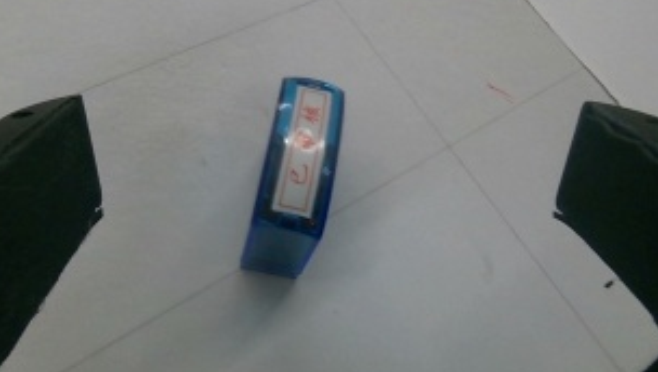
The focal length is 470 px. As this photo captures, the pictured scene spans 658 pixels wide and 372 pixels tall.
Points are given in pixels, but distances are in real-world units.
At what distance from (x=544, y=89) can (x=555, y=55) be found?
2.4 cm

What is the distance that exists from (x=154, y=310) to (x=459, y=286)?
10.9 centimetres

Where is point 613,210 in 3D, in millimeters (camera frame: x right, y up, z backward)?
(47, -4, -81)

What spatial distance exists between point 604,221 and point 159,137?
0.148 m

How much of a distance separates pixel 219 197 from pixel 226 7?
91 millimetres

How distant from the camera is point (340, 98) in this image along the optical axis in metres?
0.135

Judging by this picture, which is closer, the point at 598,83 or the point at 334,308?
the point at 334,308

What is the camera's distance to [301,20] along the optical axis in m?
0.211

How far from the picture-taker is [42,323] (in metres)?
0.145

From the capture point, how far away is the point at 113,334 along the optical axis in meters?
0.149

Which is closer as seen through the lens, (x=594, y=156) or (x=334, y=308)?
(x=594, y=156)

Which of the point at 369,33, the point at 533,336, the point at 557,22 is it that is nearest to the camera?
the point at 533,336

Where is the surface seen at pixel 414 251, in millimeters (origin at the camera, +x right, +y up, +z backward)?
(32, -25, -181)

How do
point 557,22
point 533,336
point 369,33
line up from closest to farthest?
point 533,336, point 369,33, point 557,22

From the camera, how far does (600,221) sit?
0.084 metres

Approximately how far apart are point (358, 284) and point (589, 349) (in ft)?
0.292

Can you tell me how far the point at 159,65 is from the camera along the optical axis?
18.8 cm

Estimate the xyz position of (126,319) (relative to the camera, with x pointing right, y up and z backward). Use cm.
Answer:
(-6.6, -4.3, -15.1)

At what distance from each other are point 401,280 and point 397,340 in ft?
0.069

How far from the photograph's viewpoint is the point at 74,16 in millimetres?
188

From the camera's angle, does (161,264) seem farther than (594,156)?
Yes

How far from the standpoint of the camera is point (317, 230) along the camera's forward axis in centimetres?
12.2

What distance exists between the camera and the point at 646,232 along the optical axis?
7.5 cm
